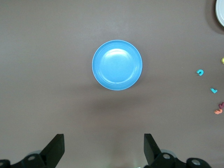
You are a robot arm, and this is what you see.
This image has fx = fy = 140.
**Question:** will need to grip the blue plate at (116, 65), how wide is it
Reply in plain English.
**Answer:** The real-world width of the blue plate at (116, 65) is close to 20.0 centimetres.

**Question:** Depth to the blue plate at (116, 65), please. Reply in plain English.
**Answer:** The z-distance from the camera to the blue plate at (116, 65) is 55.1 centimetres.

